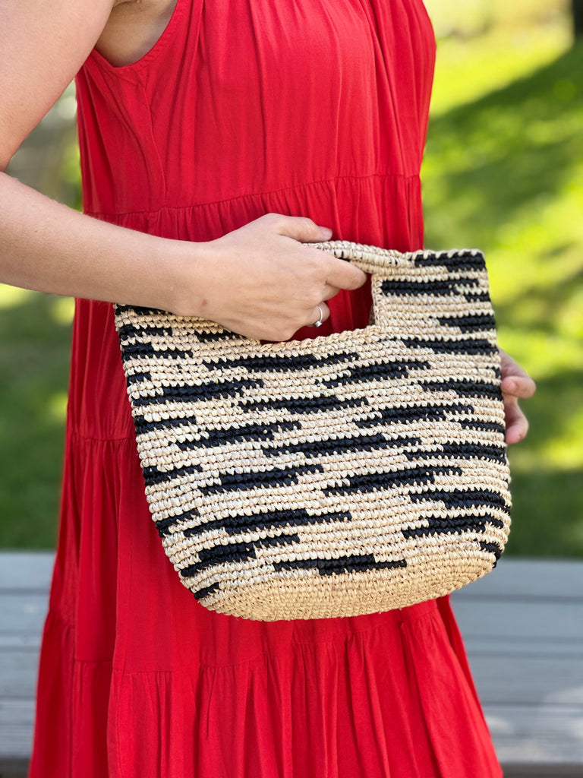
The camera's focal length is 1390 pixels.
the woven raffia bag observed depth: 113.5 cm
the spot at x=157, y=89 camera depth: 112.3 cm
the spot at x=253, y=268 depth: 110.8 cm
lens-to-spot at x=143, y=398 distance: 110.6 cm
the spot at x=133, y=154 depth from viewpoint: 115.8 cm
